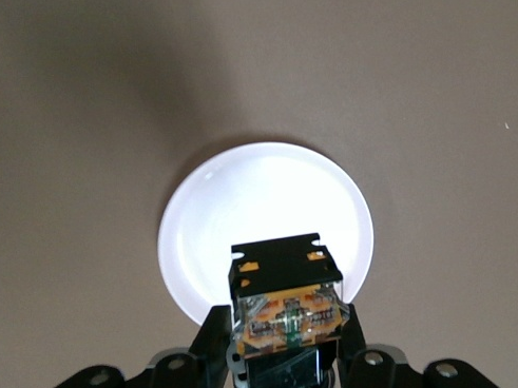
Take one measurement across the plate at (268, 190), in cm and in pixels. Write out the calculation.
Physical size ≈ 18.1 cm
Opposite edges: (158, 243), (369, 212)
Size in pixels = √((369 − 158)² + (243 − 212)²) = 213 px
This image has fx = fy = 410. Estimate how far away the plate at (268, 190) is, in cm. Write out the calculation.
Depth = focal length × physical size / size in pixels = 410 × 18.1 / 213 = 34.8 cm
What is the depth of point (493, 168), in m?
0.390
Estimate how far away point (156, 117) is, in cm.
32.9
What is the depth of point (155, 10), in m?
0.312
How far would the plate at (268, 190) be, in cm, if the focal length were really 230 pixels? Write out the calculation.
Depth = focal length × physical size / size in pixels = 230 × 18.1 / 213 = 19.5 cm
